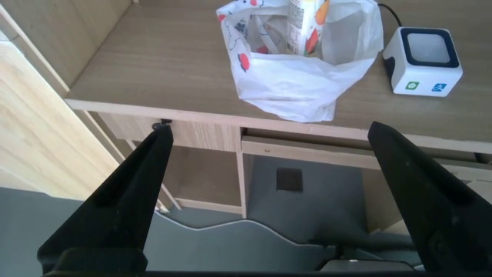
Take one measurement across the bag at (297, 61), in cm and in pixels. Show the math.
True size ≈ 22.8 cm
Opposite edges: (231, 61), (373, 61)
Size in the image = 373 − 231 = 142 px
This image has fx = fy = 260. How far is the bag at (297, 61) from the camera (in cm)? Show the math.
Distance from the camera = focal length × true size / size in the image = 260 × 22.8 / 142 = 41.7 cm
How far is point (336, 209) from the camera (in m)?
1.063
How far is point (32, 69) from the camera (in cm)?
41.5
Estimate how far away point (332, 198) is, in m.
1.091
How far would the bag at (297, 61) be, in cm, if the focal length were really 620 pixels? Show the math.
Distance from the camera = focal length × true size / size in the image = 620 × 22.8 / 142 = 99.5 cm
